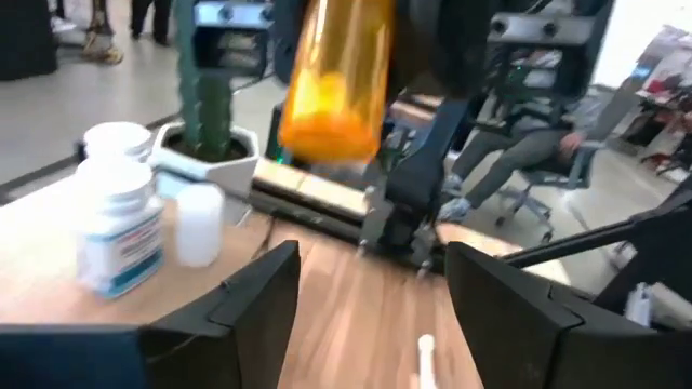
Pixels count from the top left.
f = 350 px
[request] The surface at (362, 193) vs the surface at (529, 351): is the first one nearer the camera? Return JSON.
[reply] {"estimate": false}
[request] Estimate, in the real 3D scene, the distance from the surface at (182, 213) to the surface at (479, 310). Report lengths in inches. Roughly is fine. Return JSON.
[reply] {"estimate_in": 9}
[request] How much farther into the scene does the surface at (613, 273) lie than the surface at (54, 197) (inches)? Roughly is fine. Return JSON.
[reply] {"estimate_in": 10}
